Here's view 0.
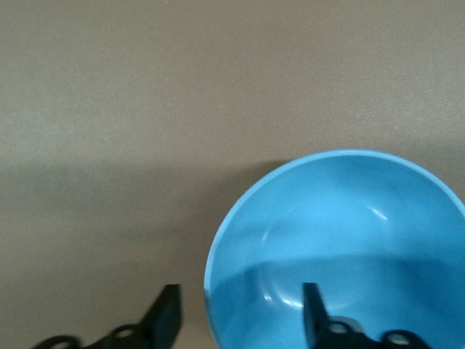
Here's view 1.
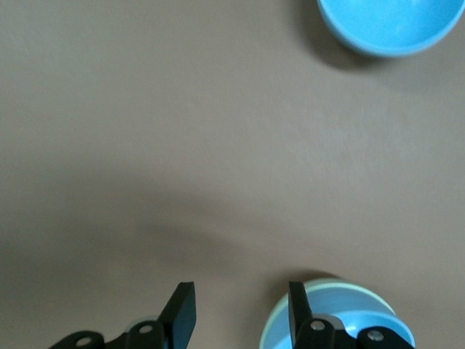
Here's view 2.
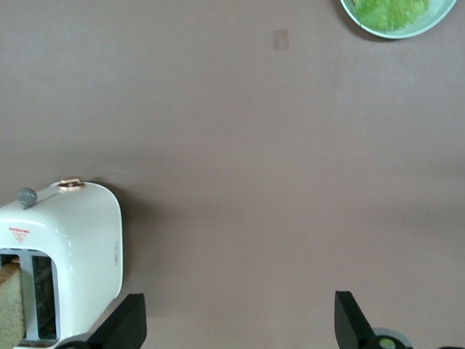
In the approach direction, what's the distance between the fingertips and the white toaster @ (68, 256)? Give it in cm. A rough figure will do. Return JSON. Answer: {"estimate_cm": 26}
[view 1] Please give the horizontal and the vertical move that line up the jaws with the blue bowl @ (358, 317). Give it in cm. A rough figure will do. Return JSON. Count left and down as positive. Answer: {"left_cm": -8, "down_cm": 5}
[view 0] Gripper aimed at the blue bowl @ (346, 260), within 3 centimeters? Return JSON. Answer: {"estimate": false}
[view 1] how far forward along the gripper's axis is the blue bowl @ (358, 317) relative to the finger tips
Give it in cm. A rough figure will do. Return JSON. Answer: {"estimate_cm": 8}
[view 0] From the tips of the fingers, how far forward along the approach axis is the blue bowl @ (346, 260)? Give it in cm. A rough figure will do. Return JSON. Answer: {"estimate_cm": 3}
